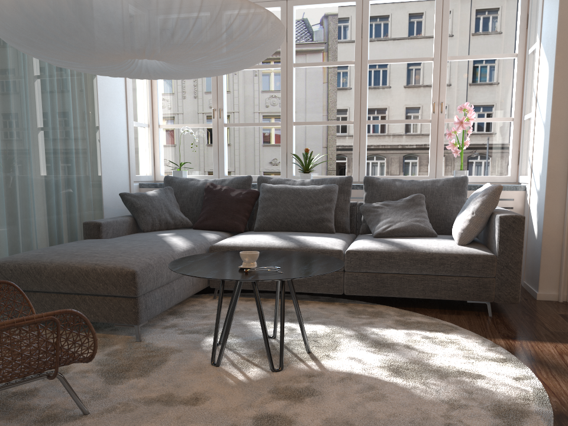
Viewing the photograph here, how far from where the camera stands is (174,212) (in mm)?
4380

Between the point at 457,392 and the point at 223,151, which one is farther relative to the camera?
the point at 223,151

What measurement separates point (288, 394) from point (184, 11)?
1.62 m

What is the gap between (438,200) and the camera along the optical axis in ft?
13.4

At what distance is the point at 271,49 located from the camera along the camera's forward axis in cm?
280

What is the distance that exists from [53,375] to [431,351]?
1.75 metres

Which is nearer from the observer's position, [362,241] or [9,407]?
[9,407]

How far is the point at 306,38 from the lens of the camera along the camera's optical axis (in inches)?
2357

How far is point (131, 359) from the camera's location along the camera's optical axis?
2489 mm

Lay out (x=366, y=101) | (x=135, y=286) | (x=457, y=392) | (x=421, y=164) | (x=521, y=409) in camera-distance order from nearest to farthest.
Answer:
1. (x=521, y=409)
2. (x=457, y=392)
3. (x=135, y=286)
4. (x=366, y=101)
5. (x=421, y=164)

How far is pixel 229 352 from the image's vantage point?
2.58m

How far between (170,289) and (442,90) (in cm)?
302

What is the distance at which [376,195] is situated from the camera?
4226 millimetres

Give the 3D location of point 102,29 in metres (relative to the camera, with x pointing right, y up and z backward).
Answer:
(-0.75, 0.76, -2.24)

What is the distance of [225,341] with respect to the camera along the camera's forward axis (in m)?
2.38

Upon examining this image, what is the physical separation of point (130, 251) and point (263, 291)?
123 cm

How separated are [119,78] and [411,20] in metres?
57.0

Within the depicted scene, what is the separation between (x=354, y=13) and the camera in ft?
193

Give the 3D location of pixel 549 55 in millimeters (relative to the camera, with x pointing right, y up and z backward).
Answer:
(1868, 1104, -3749)

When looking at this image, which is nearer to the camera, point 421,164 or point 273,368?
point 273,368

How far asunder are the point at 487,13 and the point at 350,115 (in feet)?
55.1

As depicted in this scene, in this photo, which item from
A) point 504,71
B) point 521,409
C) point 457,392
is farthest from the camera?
point 504,71

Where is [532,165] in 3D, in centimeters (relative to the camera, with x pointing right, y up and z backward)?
(194, 36, -409)
